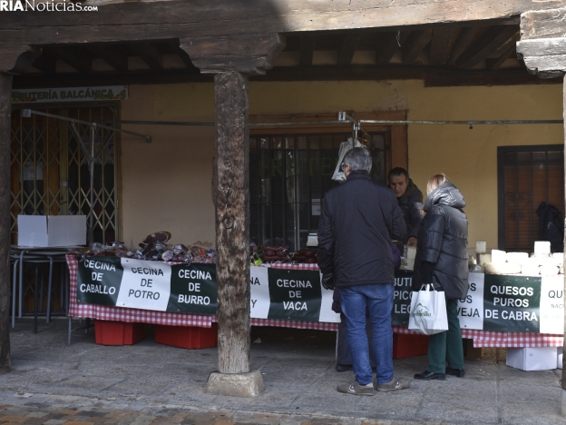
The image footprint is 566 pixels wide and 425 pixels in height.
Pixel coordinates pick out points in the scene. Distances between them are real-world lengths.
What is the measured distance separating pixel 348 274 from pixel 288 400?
110cm

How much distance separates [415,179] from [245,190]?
132 inches

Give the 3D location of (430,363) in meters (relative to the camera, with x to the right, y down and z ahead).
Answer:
(1.28, 1.31, 6.10)

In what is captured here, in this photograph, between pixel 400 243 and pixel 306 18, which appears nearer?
pixel 306 18

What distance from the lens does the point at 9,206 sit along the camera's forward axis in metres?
6.38

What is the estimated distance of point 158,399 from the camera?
18.5 ft

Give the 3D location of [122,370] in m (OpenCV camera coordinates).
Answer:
(-1.48, 1.45, 6.54)

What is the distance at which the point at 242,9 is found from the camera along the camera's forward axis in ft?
18.7

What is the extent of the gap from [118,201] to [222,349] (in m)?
3.95

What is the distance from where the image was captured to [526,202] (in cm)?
834

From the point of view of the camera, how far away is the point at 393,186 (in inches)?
284

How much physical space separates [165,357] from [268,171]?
286cm

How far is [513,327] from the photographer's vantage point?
6252mm

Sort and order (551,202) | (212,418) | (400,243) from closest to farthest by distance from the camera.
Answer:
1. (212,418)
2. (400,243)
3. (551,202)

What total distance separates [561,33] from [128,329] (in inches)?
201

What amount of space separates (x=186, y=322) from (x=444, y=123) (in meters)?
3.50

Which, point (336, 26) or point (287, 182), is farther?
point (287, 182)

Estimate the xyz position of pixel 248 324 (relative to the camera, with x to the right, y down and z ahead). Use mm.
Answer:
(-279, 921, 5799)

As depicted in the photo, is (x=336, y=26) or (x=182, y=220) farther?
(x=182, y=220)

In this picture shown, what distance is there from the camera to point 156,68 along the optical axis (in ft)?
28.8

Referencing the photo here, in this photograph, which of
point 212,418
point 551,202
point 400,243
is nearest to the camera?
point 212,418

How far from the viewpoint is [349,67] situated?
27.8 feet

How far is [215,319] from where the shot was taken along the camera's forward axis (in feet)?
23.2
